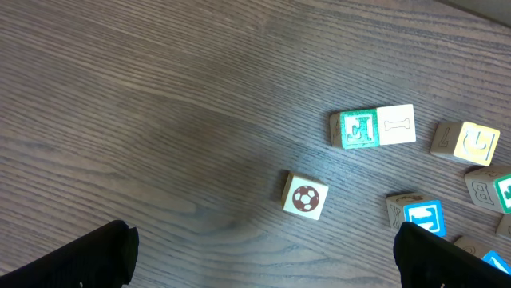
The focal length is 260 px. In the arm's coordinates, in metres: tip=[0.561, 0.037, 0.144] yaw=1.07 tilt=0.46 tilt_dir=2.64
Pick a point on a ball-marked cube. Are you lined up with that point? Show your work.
Ball-marked cube: at (304, 195)
Spot straight below the gripper: (254, 181)
Gap right in the image ≈ 0.041 m
Gap up in the image ≈ -0.006 m
Image right, in the arm's axes = (cos(yaw), sin(yaw)) = (cos(1.07), sin(1.07)) = (0.480, 0.877)
Image up, in the arm's axes = (-sin(yaw), cos(yaw)) = (-0.877, 0.480)
Move = gap right · image right + gap up · image up = 0.041 · (0.480, 0.877) + (-0.006) · (-0.877, 0.480) = (0.025, 0.033) m
Target = tip + move = (0.561, 0.037) + (0.025, 0.033) = (0.586, 0.070) m
Length of the move = √(0.025² + 0.033²) = 0.041 m
Lined up (within 0.02 m)? 0.041 ≥ 0.02, so no
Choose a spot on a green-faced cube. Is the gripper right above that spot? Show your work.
Green-faced cube: at (489, 181)
Spot straight below the gripper: (254, 181)
Gap right in the image ≈ 0.194 m
Gap up in the image ≈ 0.005 m
Image right, in the arm's axes = (cos(yaw), sin(yaw)) = (cos(1.07), sin(1.07)) = (0.480, 0.877)
Image up, in the arm's axes = (-sin(yaw), cos(yaw)) = (-0.877, 0.480)
Move = gap right · image right + gap up · image up = 0.194 · (0.480, 0.877) + 0.005 · (-0.877, 0.480) = (0.089, 0.173) m
Target = tip + move = (0.561, 0.037) + (0.089, 0.173) = (0.650, 0.210) m
Length of the move = √(0.089² + 0.173²) = 0.195 m
Lined up (within 0.02 m)? 0.195 ≥ 0.02, so no
